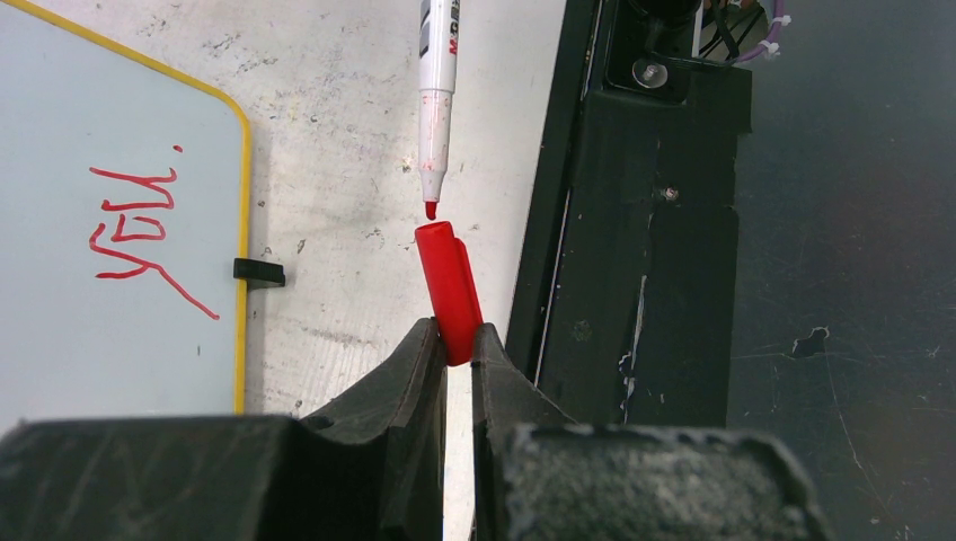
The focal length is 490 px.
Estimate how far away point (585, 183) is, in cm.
37.9
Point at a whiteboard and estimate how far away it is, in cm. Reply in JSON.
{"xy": [124, 138], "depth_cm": 27.2}
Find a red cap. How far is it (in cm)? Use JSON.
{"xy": [443, 253], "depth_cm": 13.6}
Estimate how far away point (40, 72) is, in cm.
24.5
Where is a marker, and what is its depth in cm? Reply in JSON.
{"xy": [436, 154], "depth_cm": 13.0}
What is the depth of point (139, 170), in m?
0.28
